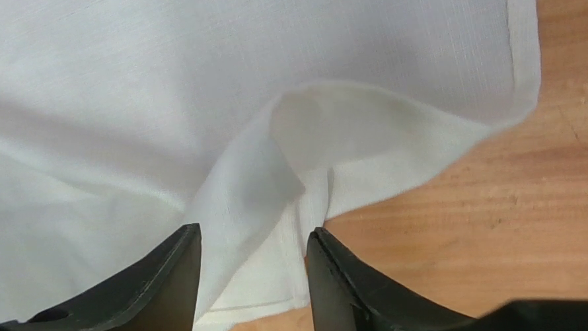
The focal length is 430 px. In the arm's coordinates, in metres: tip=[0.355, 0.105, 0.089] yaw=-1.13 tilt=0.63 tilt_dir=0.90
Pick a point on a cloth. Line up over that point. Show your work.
Cloth: pixel (98, 96)
Where the gripper would land: (295, 179)
Offset right in the image ≈ -0.114 m
Offset up in the image ≈ 0.037 m
Image right, in the arm's axes = (cos(yaw), sin(yaw)) = (cos(-1.13), sin(-1.13)) = (0.427, -0.904)
Image up, in the arm's axes = (-sin(yaw), cos(yaw)) = (0.904, 0.427)
Move = offset right × image right + offset up × image up = -0.114 × (0.427, -0.904) + 0.037 × (0.904, 0.427) = (-0.015, 0.119) m
New position = tip + move = (0.355, 0.105) + (-0.015, 0.119) = (0.340, 0.224) m
Length of the move = √((-0.015)² + 0.119²) = 0.120 m
Already lined up (within 0.02 m)? 0.120 ≥ 0.02, so no
